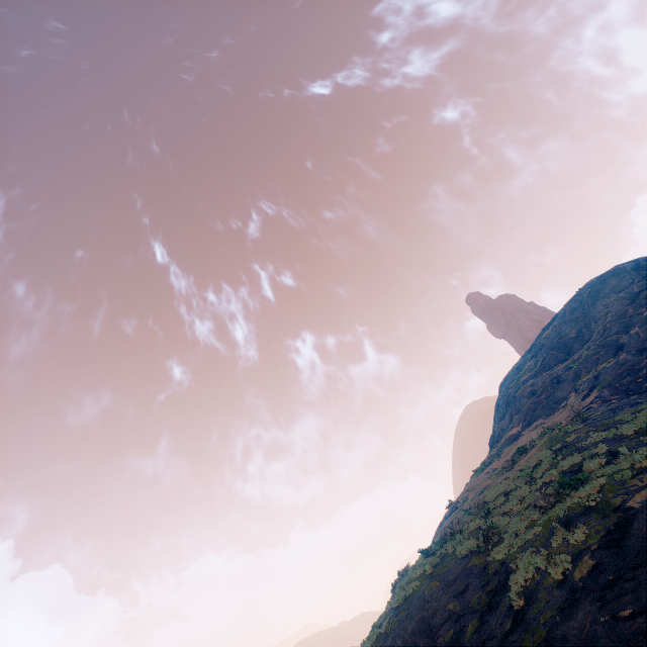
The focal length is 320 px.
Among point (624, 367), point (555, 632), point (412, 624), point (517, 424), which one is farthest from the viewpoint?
point (517, 424)

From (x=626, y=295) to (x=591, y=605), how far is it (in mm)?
38009

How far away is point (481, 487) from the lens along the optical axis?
80.1ft

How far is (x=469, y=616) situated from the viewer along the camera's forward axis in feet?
35.9

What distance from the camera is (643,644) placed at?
6637mm

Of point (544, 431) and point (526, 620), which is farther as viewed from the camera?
point (544, 431)

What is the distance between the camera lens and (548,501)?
41.7 ft

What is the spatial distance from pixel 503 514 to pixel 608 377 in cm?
1797

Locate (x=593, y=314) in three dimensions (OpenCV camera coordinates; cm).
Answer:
(3137, -100, 3753)

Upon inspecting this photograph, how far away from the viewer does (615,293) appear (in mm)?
36312

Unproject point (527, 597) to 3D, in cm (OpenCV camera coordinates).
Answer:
(604, 813, 959)

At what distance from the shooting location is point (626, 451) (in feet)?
41.7

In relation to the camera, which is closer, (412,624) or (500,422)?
(412,624)

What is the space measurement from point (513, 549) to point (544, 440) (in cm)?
1219

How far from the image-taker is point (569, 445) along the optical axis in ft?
56.7

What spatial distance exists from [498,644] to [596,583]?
3299 mm

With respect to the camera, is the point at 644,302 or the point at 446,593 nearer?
the point at 446,593

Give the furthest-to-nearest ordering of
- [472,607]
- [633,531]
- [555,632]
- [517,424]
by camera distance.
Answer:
1. [517,424]
2. [472,607]
3. [633,531]
4. [555,632]

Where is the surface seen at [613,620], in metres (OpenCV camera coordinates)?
(6.54, 6.70, 7.31)

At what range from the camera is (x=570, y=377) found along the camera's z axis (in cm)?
3131

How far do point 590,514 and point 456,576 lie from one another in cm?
591

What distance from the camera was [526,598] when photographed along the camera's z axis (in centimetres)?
959

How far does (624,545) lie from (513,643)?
158 inches
